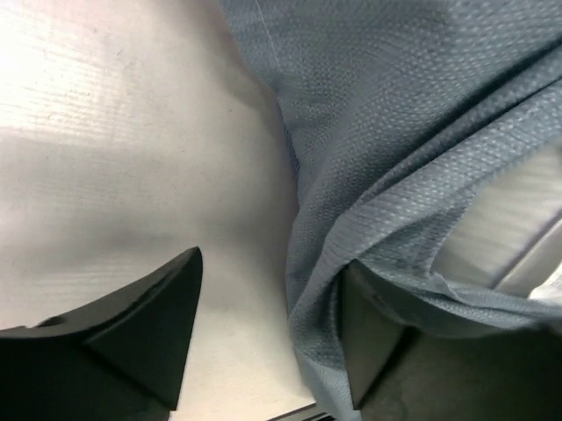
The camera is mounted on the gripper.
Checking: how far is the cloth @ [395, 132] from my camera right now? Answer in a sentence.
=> I'd say 0.135 m.
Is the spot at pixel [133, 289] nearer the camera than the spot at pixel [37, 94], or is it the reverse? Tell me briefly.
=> The spot at pixel [133, 289], by the look of it.
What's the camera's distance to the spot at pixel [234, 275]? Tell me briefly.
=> 0.240 m from the camera.
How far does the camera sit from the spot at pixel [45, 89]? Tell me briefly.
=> Close to 0.159 m.
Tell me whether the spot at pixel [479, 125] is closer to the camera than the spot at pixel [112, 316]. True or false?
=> False.
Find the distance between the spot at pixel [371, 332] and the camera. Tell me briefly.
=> 0.085 m, roughly.
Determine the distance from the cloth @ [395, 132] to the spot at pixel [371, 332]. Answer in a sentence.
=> I'd say 0.082 m.
